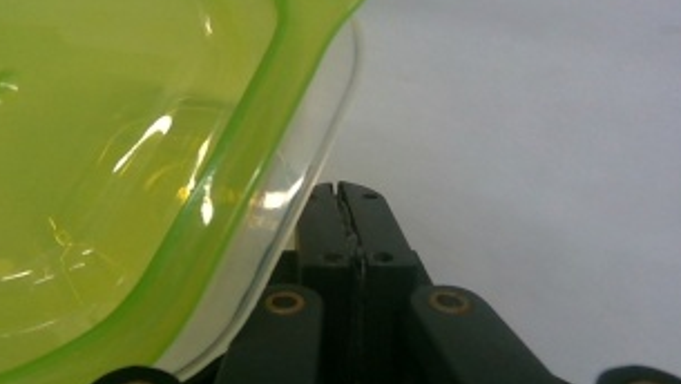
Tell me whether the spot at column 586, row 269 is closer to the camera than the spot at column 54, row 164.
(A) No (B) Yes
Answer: (B) Yes
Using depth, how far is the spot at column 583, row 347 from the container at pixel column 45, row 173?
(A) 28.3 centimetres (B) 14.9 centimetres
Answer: (B) 14.9 centimetres
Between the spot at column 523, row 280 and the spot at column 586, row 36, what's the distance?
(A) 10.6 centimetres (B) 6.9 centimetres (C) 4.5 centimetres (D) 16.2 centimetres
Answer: (B) 6.9 centimetres
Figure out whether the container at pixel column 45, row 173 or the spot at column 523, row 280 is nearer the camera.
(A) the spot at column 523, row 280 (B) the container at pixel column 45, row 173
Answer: (A) the spot at column 523, row 280
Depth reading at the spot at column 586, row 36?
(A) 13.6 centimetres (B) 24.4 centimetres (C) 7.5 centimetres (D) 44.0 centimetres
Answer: (A) 13.6 centimetres
